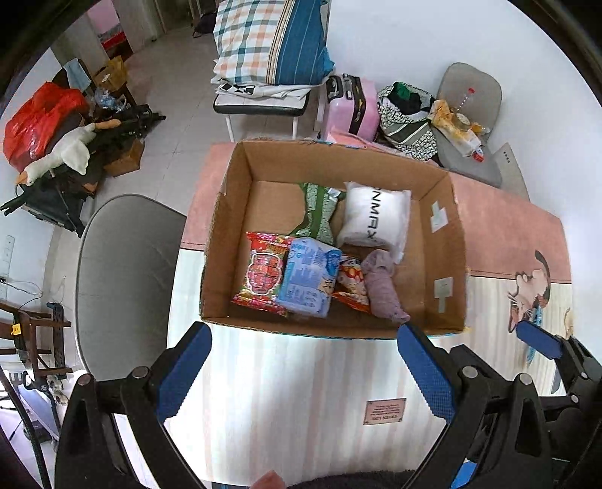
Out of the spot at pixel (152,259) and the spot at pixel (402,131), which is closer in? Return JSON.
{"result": "spot at pixel (152,259)"}
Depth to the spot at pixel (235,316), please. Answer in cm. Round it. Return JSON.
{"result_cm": 34}
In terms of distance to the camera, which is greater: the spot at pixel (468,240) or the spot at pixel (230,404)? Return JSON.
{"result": "spot at pixel (468,240)"}
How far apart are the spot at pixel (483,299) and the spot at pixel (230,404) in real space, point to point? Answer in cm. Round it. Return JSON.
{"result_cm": 52}
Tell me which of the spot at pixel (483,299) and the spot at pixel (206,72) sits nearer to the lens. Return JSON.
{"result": "spot at pixel (483,299)"}
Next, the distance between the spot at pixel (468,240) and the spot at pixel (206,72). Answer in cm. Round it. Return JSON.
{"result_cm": 243}
